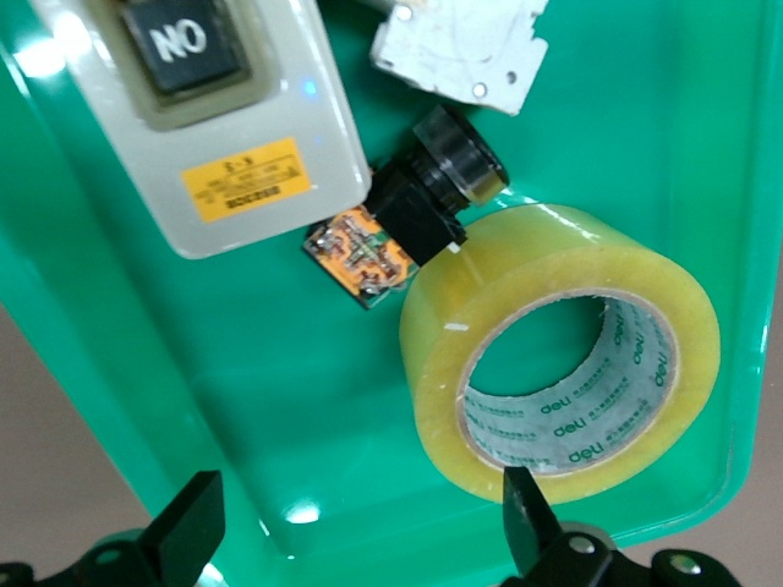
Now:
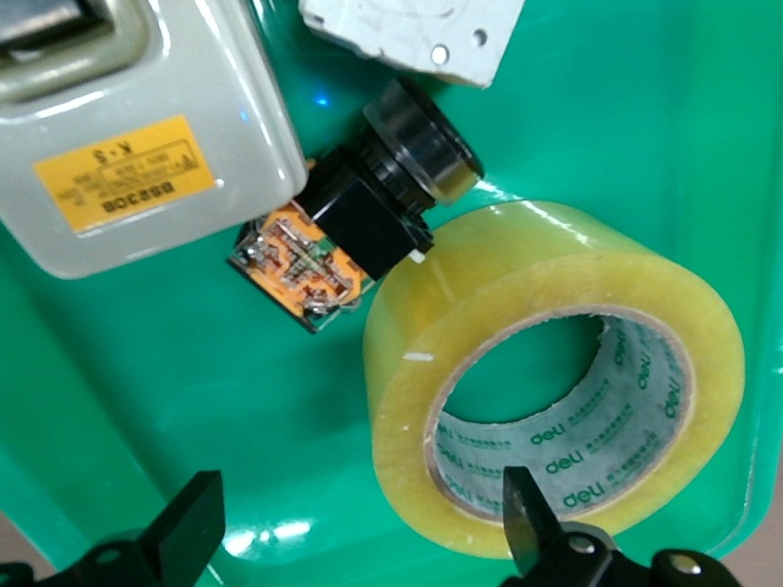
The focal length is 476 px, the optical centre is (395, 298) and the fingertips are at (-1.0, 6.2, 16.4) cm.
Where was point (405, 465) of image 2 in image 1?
[440, 418]
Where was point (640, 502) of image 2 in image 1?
[634, 458]
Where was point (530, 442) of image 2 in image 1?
[540, 411]
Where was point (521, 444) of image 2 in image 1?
[533, 413]
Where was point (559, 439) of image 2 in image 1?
[566, 409]
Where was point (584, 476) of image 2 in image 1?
[586, 437]
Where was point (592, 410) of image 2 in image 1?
[594, 384]
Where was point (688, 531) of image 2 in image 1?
[676, 492]
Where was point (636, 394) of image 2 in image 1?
[632, 368]
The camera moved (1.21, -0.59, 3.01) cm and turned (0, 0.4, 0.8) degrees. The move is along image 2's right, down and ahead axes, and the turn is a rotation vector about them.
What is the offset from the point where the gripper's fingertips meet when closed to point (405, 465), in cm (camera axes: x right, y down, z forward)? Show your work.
In image 1: (440, 418)
Lens distortion: small
With the camera's turn undone = (440, 418) rotated by (0, -0.4, -0.8) degrees = (438, 417)
Disparity in y = 417 - 465 = -48 px
Pixels from centre = 417 - 298 = 119 px
Depth = (focal length * move down - pixels from centre * move ahead) / disparity = (476 * (-0.59) - 119 * 3.01) / (-48) = (-280.84 - 358.19) / (-48) = -639.03 / (-48) = 13.3 cm
Right of the camera = (x - centre x) * depth / focal length = (405 - 395) * 13.3 / 476 = 0.3 cm
Down from the camera = (y - centre y) * depth / focal length = (465 - 298) * 13.3 / 476 = 4.7 cm
From the fingertips = (right, down, depth) - fingertips = (0.3, 4.7, 13.3) - (-1.0, 6.2, 16.4) = (1.3, -1.5, -3.1) cm
Between the fingers? maybe
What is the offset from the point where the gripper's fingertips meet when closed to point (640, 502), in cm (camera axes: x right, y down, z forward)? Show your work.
In image 1: (634, 458)
Lens distortion: small
With the camera's turn undone = (634, 458) rotated by (0, -0.4, -0.8) degrees = (632, 454)
Disparity in y = 454 - 502 = -48 px
Pixels from centre = 454 - 298 = 156 px
Depth = (focal length * move down - pixels from centre * move ahead) / disparity = (476 * (-0.59) - 156 * 3.01) / (-48) = (-280.84 - 469.56) / (-48) = -750.4 / (-48) = 15.6 cm
Right of the camera = (x - centre x) * depth / focal length = (640 - 395) * 15.6 / 476 = 8.0 cm
Down from the camera = (y - centre y) * depth / focal length = (502 - 298) * 15.6 / 476 = 6.7 cm
From the fingertips = (right, down, depth) - fingertips = (8.0, 6.7, 15.6) - (-1.0, 6.2, 16.4) = (9.0, 0.5, -0.8) cm
Between the fingers? no
